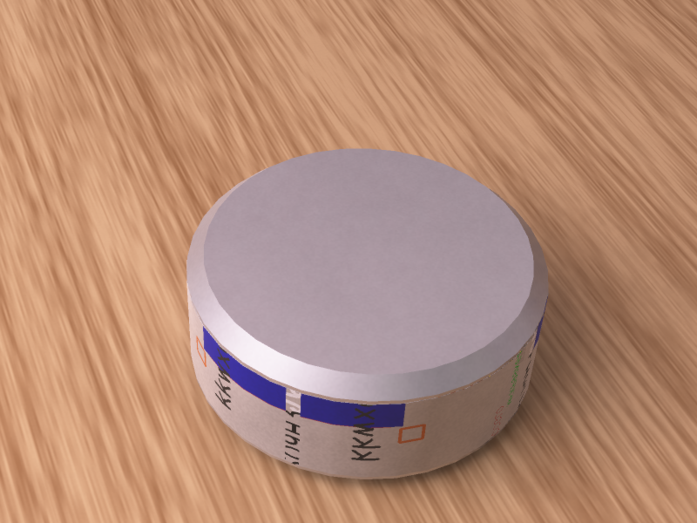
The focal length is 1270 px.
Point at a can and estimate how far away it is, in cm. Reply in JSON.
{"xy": [364, 312], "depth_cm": 28.1}
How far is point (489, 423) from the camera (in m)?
0.289
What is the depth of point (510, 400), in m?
0.293
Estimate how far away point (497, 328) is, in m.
0.279
